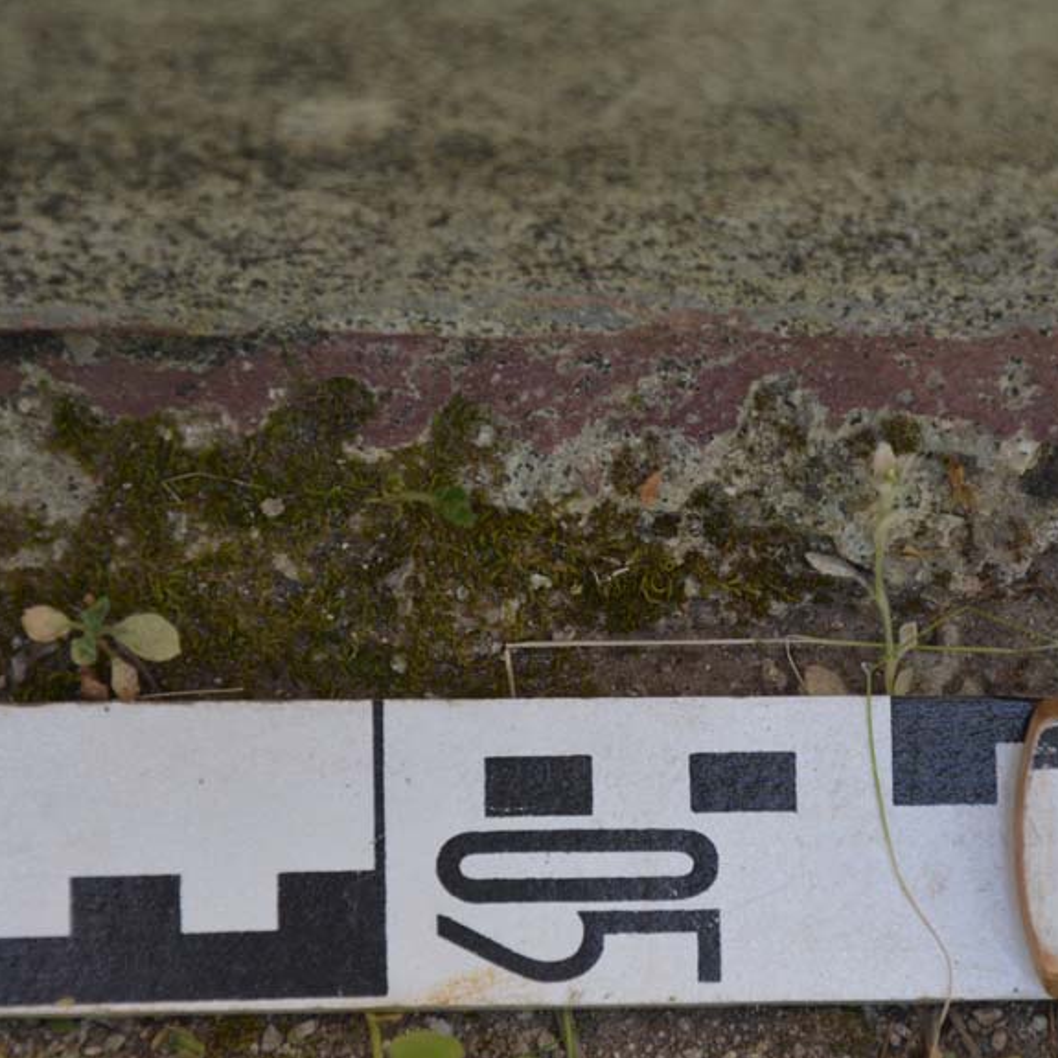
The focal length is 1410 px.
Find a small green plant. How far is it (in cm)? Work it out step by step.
Position in the image: (105, 643)
Edges: (19, 621), (173, 659)
Size in the image = √((173 - 19)² + (659 - 621)²) = 159 px
True size ≈ 1.5 cm
Distance = focal length · true size / size in the image = 1410 · 1.5 / 159 = 13.3 cm
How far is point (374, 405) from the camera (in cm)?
13.7
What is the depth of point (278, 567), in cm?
13.8
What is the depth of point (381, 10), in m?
0.11
